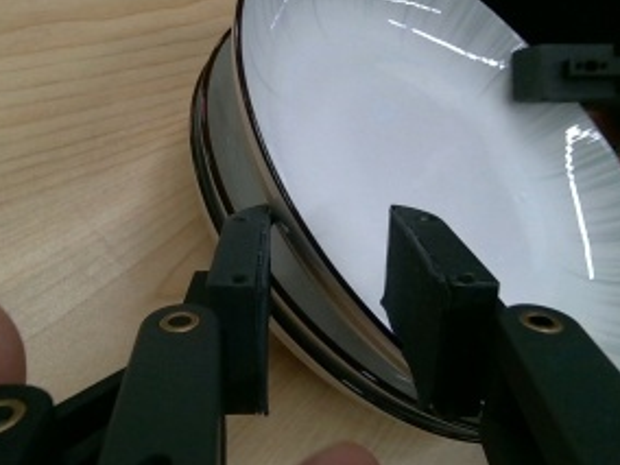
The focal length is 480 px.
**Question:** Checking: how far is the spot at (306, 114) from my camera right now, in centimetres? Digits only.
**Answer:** 17.5

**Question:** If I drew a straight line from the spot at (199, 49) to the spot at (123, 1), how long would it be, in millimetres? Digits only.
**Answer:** 38

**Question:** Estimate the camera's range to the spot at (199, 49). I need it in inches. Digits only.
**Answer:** 8.3

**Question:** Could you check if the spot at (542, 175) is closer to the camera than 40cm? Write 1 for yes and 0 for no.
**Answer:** 1

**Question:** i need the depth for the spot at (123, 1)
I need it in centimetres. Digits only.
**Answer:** 20.2

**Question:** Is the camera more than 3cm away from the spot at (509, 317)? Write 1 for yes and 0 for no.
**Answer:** 1

